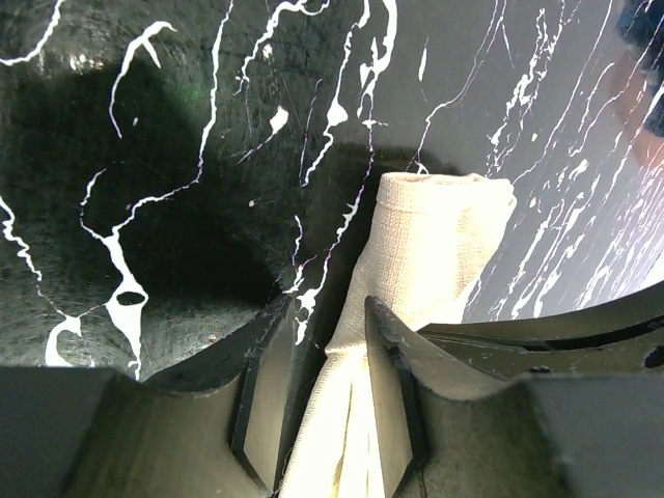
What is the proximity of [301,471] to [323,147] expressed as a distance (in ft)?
0.505

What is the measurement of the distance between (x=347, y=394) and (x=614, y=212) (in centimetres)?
32.3

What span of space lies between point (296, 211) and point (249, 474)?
7.9cm

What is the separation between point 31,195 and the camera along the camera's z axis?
88 mm

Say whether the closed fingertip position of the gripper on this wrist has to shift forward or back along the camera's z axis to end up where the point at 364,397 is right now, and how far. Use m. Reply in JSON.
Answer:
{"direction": "forward", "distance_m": 0.030}

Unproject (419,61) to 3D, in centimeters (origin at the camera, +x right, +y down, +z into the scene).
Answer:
(3.0, -6.6, 14.0)

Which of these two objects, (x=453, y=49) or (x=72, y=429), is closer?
(x=72, y=429)

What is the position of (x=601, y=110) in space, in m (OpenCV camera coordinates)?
(0.166, -0.088, 0.248)

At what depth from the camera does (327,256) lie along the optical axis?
155 mm

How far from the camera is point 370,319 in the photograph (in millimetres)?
138

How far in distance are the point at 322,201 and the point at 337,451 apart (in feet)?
0.424

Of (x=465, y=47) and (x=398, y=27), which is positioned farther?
(x=465, y=47)

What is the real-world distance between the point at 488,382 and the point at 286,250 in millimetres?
84

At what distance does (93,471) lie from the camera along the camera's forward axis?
3.5 centimetres

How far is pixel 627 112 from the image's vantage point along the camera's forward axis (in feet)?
0.900

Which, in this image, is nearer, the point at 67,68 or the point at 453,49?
the point at 67,68

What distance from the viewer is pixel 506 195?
16.2cm

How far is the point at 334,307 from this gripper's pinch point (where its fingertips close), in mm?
23

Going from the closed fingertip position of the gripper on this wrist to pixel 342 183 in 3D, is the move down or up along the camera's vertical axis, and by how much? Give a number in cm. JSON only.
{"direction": "up", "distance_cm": 4.4}

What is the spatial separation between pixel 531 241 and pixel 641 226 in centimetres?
27.7

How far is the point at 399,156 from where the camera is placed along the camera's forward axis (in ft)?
0.507

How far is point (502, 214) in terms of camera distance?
15.9 cm

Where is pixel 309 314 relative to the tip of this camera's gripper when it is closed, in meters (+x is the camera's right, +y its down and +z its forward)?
(-0.008, 0.006, 0.015)

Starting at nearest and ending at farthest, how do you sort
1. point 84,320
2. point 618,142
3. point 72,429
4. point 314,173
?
point 72,429, point 84,320, point 314,173, point 618,142

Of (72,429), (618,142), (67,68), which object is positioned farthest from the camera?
(618,142)

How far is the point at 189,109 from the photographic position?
100 millimetres

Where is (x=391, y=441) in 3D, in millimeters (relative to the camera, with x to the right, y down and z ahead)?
(14, 44, 94)
